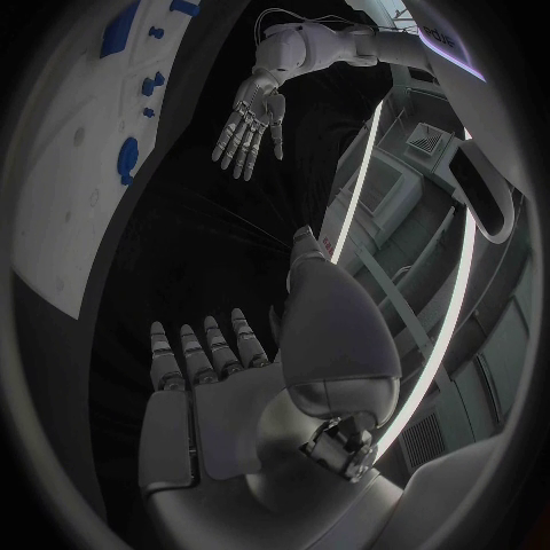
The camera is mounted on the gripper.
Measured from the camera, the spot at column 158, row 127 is 0.26m away.
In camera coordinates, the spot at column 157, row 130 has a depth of 0.26m.
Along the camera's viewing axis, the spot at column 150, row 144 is 0.26m out.
